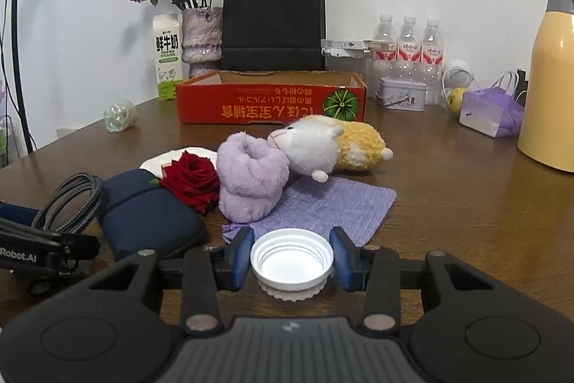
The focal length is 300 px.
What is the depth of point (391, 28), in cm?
69.4
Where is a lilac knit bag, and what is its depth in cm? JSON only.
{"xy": [254, 170], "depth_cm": 22.1}
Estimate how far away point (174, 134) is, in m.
0.466
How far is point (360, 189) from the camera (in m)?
0.286
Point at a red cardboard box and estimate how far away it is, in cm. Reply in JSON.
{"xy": [217, 97], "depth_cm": 49.2}
